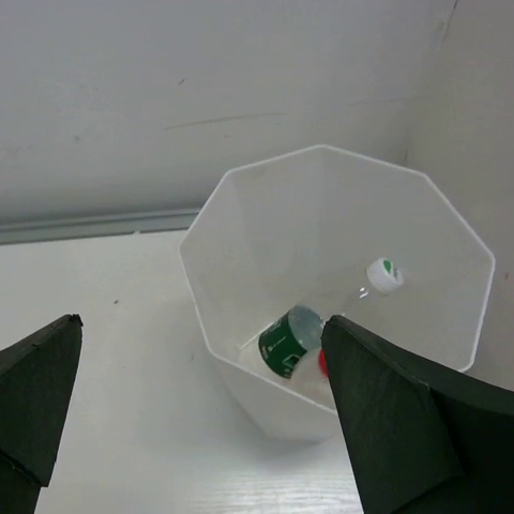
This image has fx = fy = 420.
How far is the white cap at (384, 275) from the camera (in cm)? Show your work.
Real size ~ 3.0 cm
Edges: (374, 261), (394, 290)
Size in the image = sqrt((394 - 374)**2 + (290 - 261)**2) = 35 px
Depth = focal length * real size / size in the image = 420 * 3.0 / 35 = 36.0 cm
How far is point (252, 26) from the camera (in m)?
0.496
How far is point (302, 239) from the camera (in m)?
0.423
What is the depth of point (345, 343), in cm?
12.6
